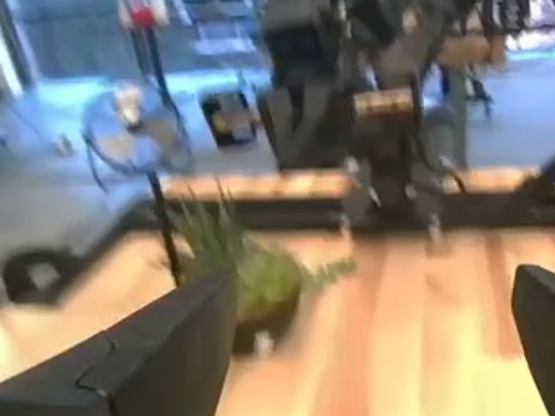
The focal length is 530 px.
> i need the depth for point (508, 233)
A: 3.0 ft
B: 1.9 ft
B
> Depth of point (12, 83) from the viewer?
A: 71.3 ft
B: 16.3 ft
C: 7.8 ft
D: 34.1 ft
B
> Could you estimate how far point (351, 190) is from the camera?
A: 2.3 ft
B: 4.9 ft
A
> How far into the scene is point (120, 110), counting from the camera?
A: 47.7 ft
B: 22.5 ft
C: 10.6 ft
C
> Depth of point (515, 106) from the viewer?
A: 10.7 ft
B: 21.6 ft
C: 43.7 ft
A
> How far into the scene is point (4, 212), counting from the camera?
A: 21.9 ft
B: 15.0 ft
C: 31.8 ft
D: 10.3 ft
D
